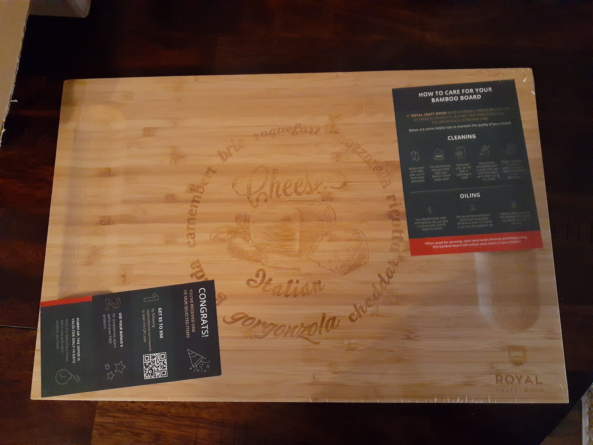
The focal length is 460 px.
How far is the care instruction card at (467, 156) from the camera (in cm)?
38.5
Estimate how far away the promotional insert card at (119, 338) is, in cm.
37.0
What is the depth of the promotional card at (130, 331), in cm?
37.0
